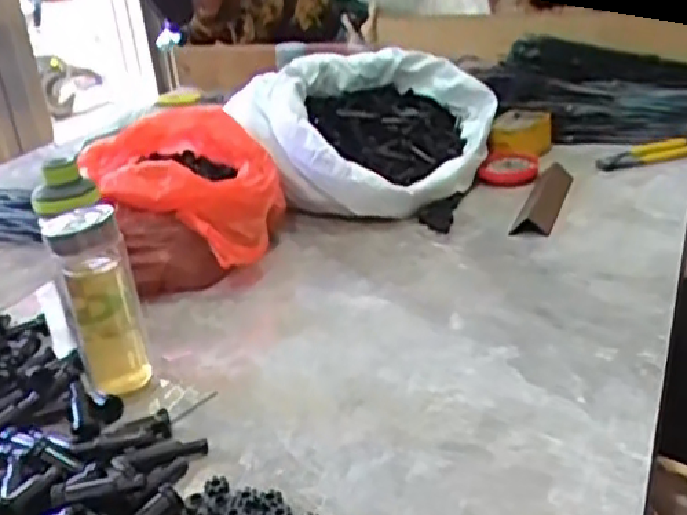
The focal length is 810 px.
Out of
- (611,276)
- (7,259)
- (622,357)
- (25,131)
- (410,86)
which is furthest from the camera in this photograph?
(25,131)

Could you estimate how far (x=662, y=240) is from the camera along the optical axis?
93.0 centimetres

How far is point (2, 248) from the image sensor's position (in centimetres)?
115.5

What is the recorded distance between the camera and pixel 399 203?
41.68 inches

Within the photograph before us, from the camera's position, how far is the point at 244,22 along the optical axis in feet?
7.272

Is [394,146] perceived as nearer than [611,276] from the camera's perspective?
No

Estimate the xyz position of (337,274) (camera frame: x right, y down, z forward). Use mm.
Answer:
(-6, 20, 953)

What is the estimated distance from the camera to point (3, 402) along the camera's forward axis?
2.437 feet

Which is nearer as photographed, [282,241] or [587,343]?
[587,343]

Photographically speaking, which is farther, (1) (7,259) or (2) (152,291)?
(1) (7,259)

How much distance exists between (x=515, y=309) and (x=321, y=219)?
366mm

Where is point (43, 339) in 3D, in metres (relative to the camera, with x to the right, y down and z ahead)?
(-0.322, 0.088, 0.872)

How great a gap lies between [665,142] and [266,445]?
69.0 centimetres

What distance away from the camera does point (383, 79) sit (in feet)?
4.097

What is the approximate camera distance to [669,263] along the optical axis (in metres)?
0.865

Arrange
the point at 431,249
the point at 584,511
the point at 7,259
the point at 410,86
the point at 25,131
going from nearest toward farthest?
the point at 584,511, the point at 431,249, the point at 7,259, the point at 410,86, the point at 25,131

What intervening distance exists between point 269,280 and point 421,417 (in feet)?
1.080

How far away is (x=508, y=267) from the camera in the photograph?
0.921 meters

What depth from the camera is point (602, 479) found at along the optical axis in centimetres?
59.3

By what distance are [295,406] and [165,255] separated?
0.958 ft

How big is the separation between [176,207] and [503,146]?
50.8 cm

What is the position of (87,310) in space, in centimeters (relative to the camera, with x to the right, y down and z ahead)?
(-23.3, 4.8, 74.0)

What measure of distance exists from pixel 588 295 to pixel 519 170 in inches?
13.91
